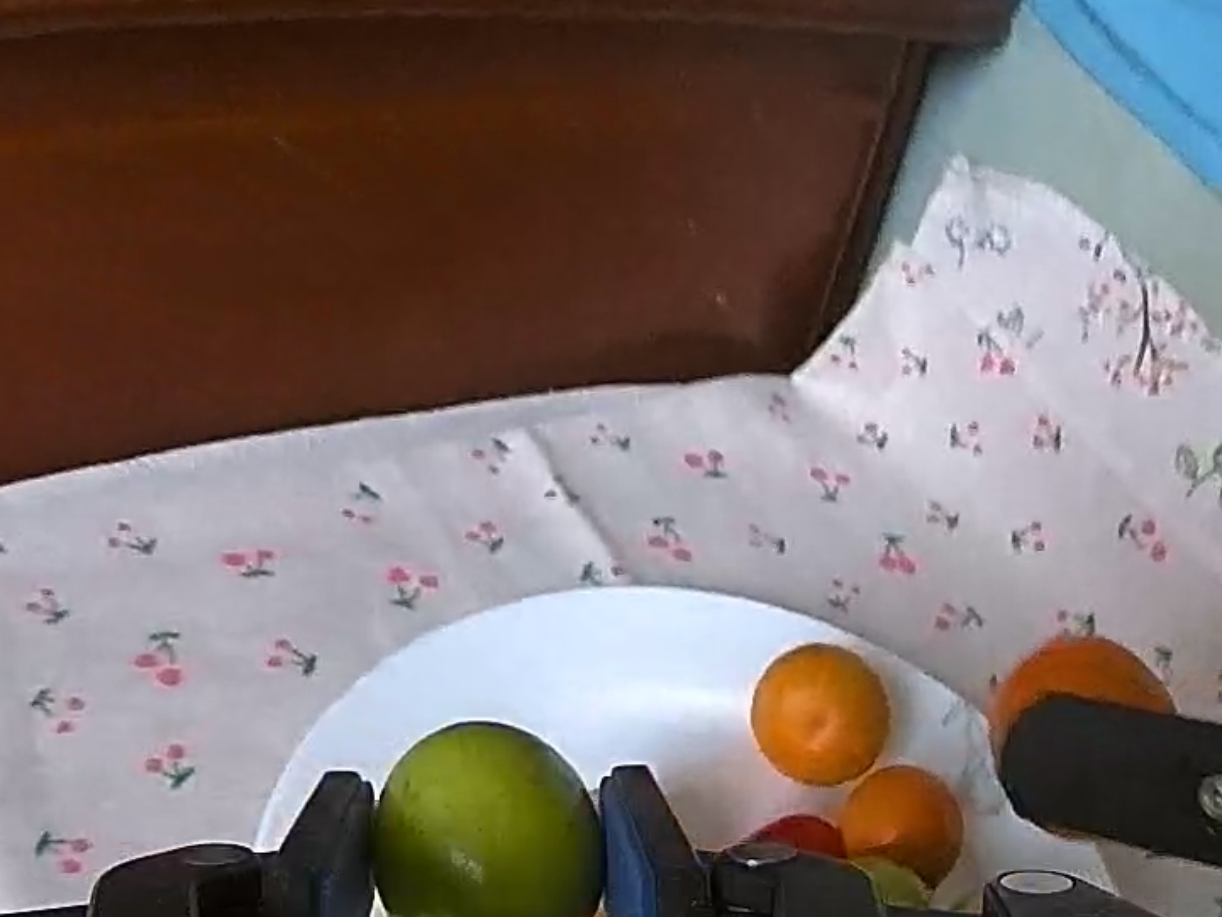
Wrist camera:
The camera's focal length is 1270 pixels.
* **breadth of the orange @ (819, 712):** 3.4 cm
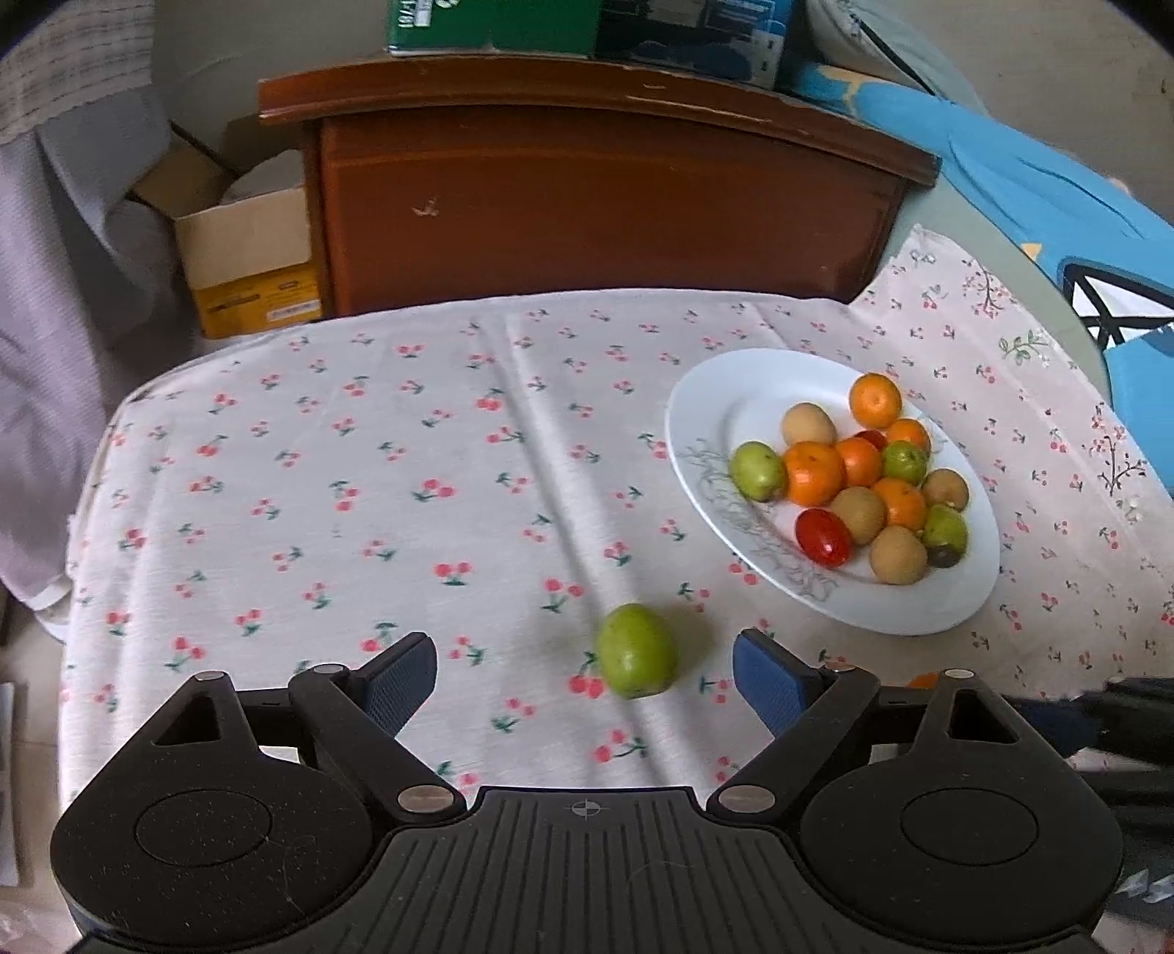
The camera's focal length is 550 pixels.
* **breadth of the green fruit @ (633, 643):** 2.6 cm
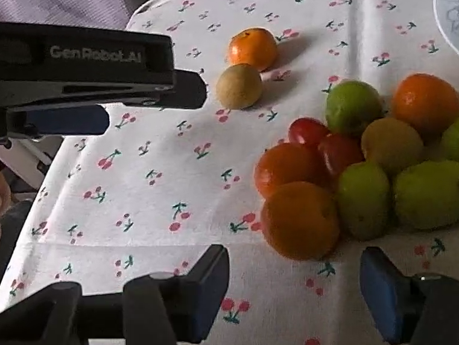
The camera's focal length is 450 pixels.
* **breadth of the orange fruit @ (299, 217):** 3.1 cm
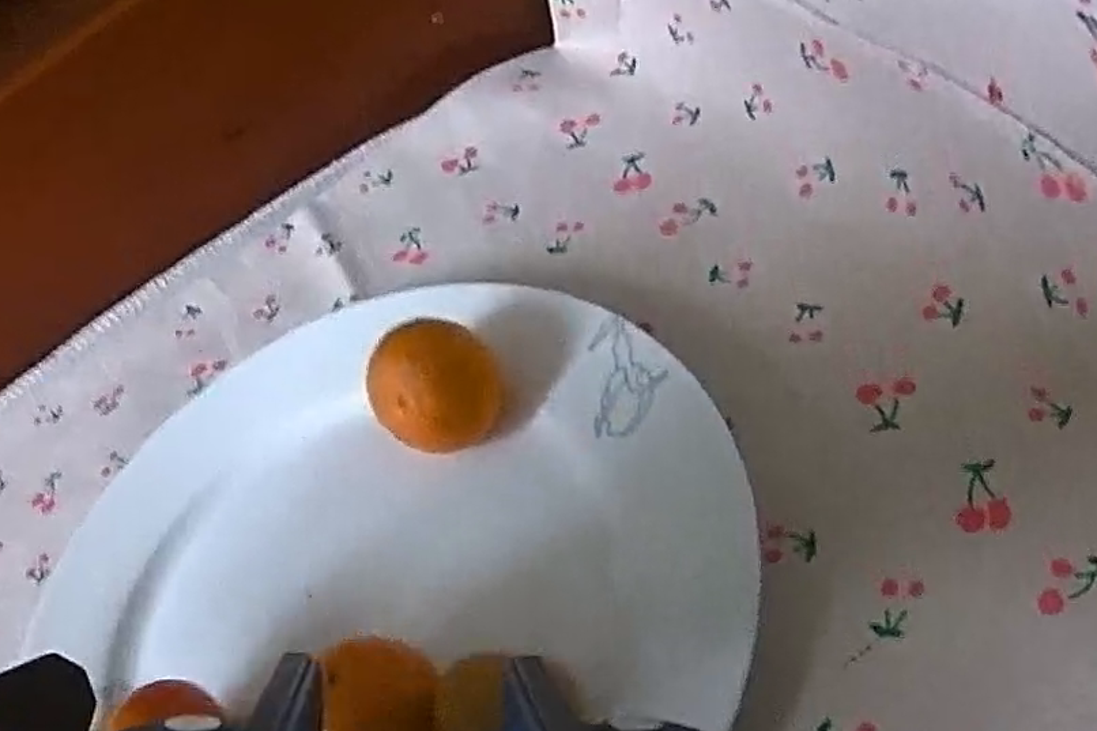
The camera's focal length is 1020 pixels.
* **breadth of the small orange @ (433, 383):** 3.5 cm
